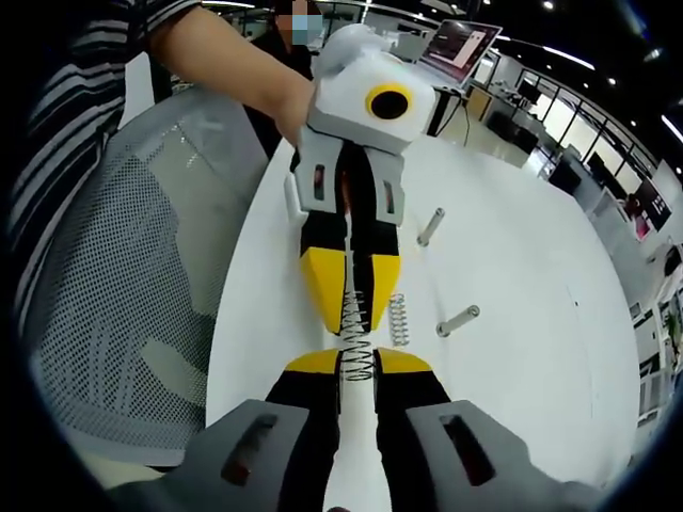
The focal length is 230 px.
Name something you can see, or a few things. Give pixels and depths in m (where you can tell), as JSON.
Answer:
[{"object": "grey mesh chair", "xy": [138, 266]}, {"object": "loose spring", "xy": [396, 317], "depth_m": 0.219}]

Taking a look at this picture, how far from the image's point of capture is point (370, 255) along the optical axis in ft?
0.44

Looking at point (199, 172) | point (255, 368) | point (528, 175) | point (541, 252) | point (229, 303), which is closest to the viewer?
point (255, 368)

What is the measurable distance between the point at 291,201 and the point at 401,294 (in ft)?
0.53

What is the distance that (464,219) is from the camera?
0.34 m

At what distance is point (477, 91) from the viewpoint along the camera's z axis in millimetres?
3296

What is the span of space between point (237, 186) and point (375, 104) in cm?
25.0

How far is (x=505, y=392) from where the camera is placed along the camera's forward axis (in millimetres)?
176

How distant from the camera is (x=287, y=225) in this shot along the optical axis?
10.52 inches

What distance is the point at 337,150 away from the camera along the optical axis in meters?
0.14

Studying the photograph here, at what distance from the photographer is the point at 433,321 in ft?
0.73

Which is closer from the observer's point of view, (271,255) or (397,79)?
(397,79)

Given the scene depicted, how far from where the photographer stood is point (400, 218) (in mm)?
148

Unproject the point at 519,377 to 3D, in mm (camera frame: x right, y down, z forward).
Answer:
(206, 152, 188)

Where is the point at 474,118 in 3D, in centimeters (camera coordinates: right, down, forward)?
(266.6, -289.9, 371.2)

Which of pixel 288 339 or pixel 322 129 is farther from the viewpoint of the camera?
pixel 288 339

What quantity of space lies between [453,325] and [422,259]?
9.9 centimetres

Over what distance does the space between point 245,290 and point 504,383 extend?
11.99 inches
